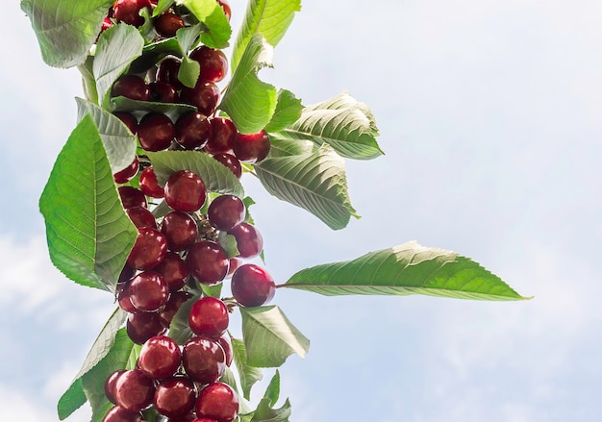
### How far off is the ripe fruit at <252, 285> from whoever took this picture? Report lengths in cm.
50.7 cm, roughly.

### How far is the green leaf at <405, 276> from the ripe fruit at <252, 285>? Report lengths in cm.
About 8.2 cm apart.

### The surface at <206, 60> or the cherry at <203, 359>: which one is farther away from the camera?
The farther one is the surface at <206, 60>.

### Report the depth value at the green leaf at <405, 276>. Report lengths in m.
0.511 m from the camera.

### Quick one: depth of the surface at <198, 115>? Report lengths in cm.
51.9 cm, roughly.

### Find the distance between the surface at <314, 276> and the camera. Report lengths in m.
It's 0.542 m away.

